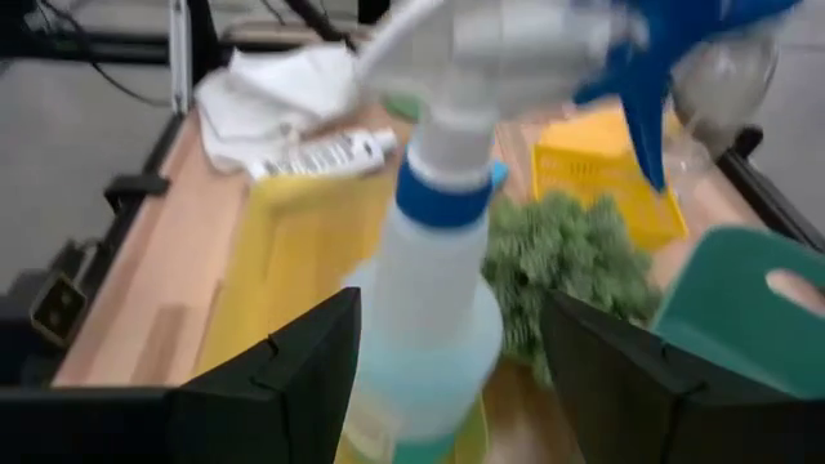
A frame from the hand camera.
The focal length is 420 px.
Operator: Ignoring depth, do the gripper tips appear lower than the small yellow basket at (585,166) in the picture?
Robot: Yes.
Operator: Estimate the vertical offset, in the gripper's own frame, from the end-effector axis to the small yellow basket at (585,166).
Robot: 4.3 cm down.
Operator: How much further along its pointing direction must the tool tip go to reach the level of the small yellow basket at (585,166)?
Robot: Around 39.4 cm.
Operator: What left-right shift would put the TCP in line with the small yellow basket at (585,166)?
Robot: 19.0 cm to the right.
